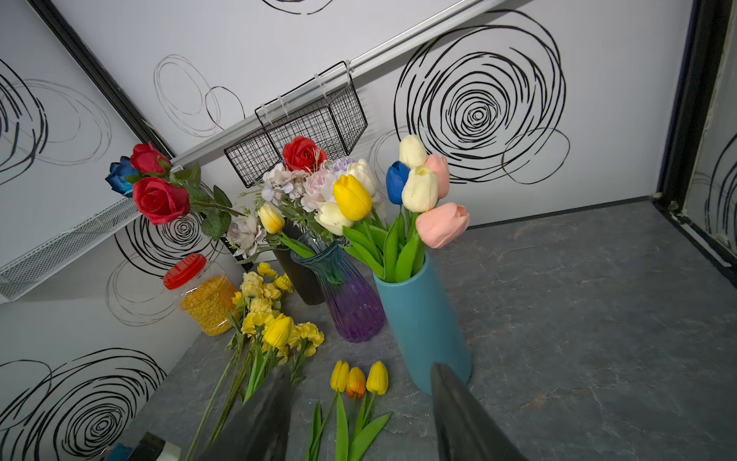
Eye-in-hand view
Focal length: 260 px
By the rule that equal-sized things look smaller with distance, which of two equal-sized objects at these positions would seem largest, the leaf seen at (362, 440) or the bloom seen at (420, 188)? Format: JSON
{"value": "the bloom"}
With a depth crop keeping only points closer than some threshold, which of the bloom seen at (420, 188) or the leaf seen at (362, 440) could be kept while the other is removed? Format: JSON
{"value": "the bloom"}
